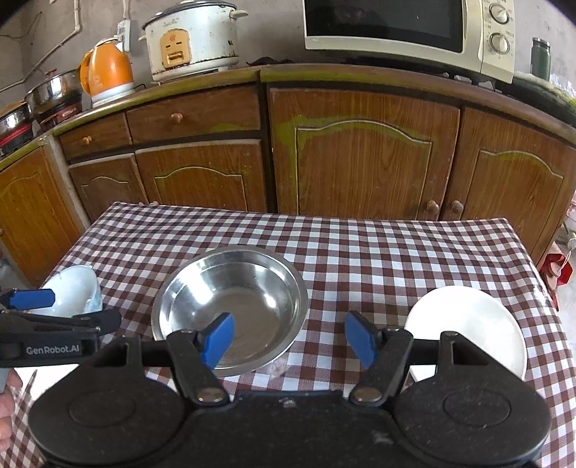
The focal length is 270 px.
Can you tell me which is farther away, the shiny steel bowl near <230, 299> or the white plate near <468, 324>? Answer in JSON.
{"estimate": "shiny steel bowl"}
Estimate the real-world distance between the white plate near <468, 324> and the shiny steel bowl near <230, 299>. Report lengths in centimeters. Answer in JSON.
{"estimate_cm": 29.0}
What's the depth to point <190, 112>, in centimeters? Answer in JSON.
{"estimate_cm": 50.5}
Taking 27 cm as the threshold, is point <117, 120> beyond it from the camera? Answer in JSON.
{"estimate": true}
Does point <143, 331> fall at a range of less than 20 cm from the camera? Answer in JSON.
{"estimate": false}
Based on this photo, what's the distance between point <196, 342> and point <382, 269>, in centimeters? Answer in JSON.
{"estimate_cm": 31.0}
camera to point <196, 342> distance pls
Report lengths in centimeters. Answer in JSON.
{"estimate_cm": 8.8}
